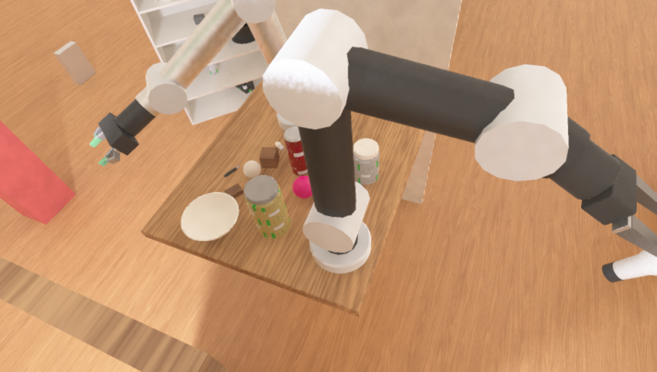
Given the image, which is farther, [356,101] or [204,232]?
[204,232]

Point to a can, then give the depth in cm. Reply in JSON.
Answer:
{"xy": [295, 151], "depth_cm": 90.9}

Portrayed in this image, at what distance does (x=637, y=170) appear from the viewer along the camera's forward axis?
1732mm

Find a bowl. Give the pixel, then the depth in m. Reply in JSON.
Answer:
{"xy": [210, 216], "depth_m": 0.925}

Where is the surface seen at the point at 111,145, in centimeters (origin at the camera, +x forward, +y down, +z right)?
(91.5, -10.0, -53.2)

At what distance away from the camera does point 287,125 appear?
3.513 ft

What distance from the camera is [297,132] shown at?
2.937 feet

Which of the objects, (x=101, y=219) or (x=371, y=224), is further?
(x=101, y=219)

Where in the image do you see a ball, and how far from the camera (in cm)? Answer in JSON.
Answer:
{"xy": [252, 169], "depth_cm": 96.2}

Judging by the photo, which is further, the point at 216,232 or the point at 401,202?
the point at 401,202

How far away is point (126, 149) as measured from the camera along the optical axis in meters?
0.94

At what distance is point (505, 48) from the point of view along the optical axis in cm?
240.1

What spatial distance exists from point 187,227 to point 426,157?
0.96 metres

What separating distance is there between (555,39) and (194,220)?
2554 millimetres

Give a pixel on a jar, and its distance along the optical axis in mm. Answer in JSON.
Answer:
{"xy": [366, 161], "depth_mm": 877}

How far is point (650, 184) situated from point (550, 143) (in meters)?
1.72

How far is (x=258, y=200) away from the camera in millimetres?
758

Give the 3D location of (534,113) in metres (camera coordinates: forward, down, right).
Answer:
(0.433, -0.084, 0.238)

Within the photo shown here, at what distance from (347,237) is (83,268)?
4.955 ft

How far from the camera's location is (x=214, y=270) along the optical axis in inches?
63.00

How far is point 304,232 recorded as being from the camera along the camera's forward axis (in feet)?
2.39
